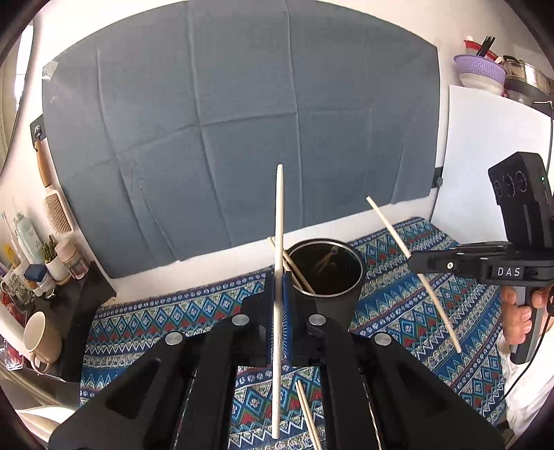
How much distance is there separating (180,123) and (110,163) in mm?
179

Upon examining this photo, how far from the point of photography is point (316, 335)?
0.074m

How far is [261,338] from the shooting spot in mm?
74

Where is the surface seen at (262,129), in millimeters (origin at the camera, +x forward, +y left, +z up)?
(419, 29, 203)

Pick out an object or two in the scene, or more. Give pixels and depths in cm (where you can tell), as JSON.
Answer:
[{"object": "pale chopstick", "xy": [278, 242]}, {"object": "black cylindrical holder", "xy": [338, 298], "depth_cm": 21.5}]

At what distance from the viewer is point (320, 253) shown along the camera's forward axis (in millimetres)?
304

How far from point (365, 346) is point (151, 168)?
1.519ft

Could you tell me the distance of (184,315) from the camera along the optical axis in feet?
1.248

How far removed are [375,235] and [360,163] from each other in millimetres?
199

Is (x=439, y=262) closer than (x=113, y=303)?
Yes

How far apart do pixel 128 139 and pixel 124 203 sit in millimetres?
147

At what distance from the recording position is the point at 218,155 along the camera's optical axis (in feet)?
1.372

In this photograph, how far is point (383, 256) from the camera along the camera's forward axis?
18.91 inches

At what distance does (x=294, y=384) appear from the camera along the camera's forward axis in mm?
260

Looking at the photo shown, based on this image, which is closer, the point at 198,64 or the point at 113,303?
the point at 198,64

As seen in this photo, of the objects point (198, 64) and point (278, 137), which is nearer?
point (198, 64)

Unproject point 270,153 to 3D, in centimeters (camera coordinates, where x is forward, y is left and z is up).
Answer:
(45.2, 1.3, 15.9)

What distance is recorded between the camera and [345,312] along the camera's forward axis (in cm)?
23.8
